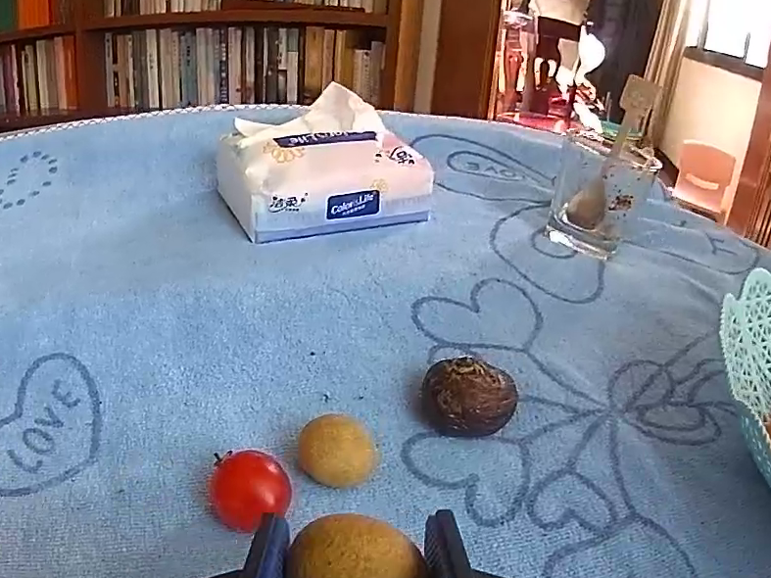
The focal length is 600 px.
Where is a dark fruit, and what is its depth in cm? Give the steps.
Position in the image: (468, 398)
Edge pixels: (422, 396), (517, 396)
Size in pixels = 517 - 422 = 95 px
Actual size ≈ 3.9 cm
Depth = focal length · actual size / size in pixels = 600 · 3.9 / 95 = 24.6 cm
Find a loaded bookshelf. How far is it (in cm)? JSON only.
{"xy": [256, 0], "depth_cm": 115.7}
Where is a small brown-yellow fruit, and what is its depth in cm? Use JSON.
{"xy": [354, 575], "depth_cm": 10.5}
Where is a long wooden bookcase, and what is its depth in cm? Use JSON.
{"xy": [93, 18], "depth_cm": 124.1}
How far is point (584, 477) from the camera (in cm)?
22.5
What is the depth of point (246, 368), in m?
0.263
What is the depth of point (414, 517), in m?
0.207
